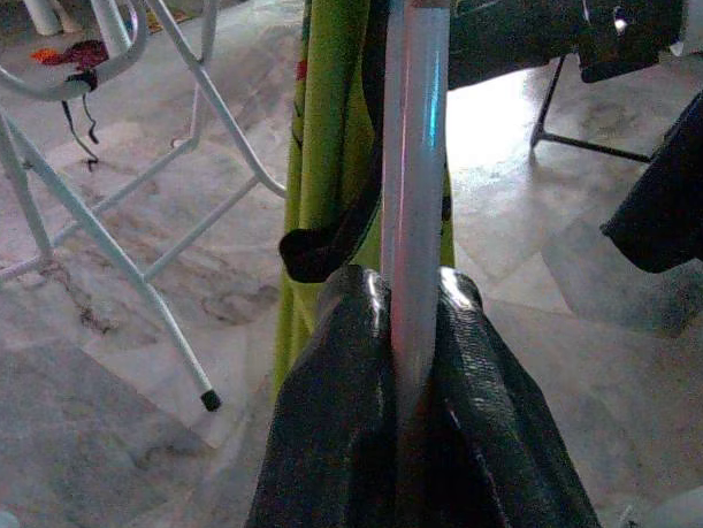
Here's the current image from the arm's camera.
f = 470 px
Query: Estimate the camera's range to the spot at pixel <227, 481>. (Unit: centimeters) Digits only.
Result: 73.3
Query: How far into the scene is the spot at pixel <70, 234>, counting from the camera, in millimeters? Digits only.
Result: 909
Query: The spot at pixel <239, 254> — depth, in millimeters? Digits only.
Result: 1029
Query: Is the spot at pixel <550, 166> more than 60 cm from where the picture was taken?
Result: yep
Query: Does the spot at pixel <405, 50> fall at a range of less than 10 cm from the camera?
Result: yep
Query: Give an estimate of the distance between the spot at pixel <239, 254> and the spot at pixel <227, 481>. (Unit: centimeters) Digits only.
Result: 47.0
